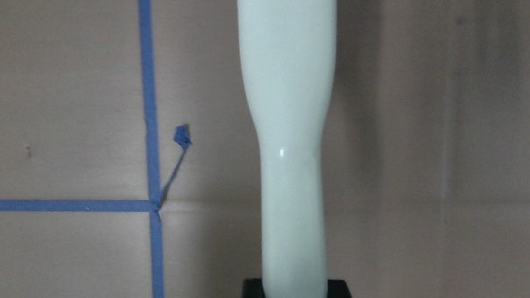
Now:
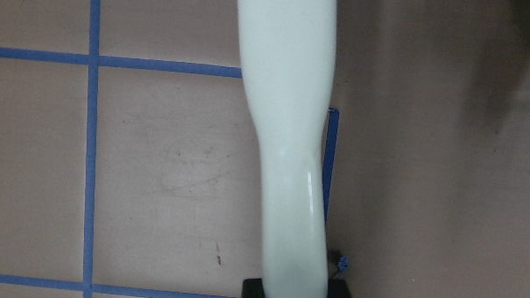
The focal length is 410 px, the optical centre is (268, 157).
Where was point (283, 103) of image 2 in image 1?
moved
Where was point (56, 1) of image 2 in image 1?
out of view
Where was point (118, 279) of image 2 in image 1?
out of view
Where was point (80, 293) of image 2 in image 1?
out of view
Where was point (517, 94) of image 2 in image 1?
out of view
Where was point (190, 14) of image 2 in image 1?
out of view
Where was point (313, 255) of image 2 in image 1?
moved
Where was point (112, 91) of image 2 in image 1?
out of view
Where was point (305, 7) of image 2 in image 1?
moved
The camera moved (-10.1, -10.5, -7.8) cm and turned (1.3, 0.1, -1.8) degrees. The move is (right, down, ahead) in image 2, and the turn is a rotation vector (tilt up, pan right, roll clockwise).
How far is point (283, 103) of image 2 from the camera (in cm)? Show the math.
Match in image 1: it moved, so can't triangulate
Depth ≈ 15.3 cm
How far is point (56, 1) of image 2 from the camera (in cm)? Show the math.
Match in image 1: out of view, so can't triangulate
Depth ≈ 39.5 cm
